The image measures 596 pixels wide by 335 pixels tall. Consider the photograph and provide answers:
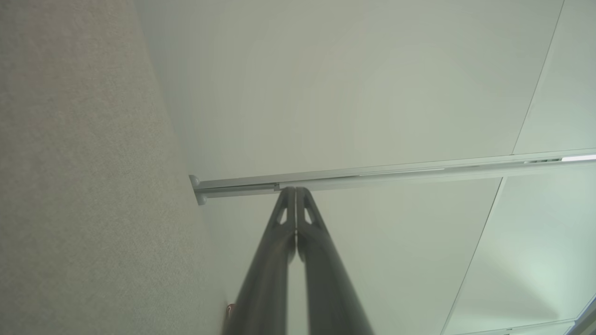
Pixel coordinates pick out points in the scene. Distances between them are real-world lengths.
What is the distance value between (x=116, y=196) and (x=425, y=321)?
1.439 metres

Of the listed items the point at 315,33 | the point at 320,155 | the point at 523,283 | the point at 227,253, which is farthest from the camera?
the point at 523,283

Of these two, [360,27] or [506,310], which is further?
[506,310]

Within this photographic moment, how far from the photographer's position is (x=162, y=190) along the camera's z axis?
11.03 inches

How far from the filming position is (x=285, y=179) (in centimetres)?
71.4

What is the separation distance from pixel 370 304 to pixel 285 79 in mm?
999

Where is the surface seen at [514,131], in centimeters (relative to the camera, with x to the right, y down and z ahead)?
(69.4, -11.8, 70.9)

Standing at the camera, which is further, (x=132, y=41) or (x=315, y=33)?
(x=315, y=33)

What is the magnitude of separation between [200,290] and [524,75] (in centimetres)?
97.5

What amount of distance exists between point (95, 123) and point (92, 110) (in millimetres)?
10

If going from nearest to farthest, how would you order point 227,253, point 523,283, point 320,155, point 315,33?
point 315,33, point 320,155, point 227,253, point 523,283

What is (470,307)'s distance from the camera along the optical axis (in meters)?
1.063

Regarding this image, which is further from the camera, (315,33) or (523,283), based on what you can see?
(523,283)

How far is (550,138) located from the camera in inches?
28.82

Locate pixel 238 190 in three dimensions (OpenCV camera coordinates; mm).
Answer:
(-183, 72, 711)

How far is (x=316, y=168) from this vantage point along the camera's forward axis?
2.326 feet

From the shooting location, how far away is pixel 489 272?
0.962m

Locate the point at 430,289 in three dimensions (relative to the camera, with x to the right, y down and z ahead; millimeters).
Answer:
(607, 558, 1000)

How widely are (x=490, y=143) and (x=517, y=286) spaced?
2.783ft

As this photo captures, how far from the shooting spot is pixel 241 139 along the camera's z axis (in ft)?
2.106

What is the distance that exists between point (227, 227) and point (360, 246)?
0.496 m

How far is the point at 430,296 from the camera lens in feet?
3.364

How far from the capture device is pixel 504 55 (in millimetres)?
614
